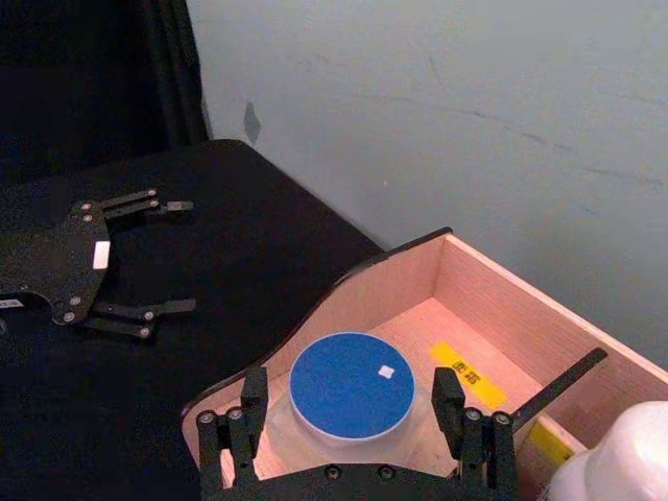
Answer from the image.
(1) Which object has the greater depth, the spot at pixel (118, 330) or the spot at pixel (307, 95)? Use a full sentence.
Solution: Between the spot at pixel (118, 330) and the spot at pixel (307, 95), the object deeper in the scene is the spot at pixel (307, 95).
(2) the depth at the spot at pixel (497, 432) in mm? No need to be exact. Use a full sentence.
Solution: From where the picture was taken, the spot at pixel (497, 432) is about 128 millimetres away.
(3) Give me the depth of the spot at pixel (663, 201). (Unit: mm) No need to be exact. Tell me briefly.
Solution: The depth of the spot at pixel (663, 201) is 235 millimetres.
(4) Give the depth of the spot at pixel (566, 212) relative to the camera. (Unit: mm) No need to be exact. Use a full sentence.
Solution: The camera sees the spot at pixel (566, 212) at a depth of 286 millimetres.
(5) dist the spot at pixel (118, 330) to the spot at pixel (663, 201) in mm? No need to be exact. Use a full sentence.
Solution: The real-world distance between the spot at pixel (118, 330) and the spot at pixel (663, 201) is approximately 321 millimetres.
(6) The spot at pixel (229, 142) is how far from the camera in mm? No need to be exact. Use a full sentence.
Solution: Along the camera's viewing axis, the spot at pixel (229, 142) is 737 millimetres out.
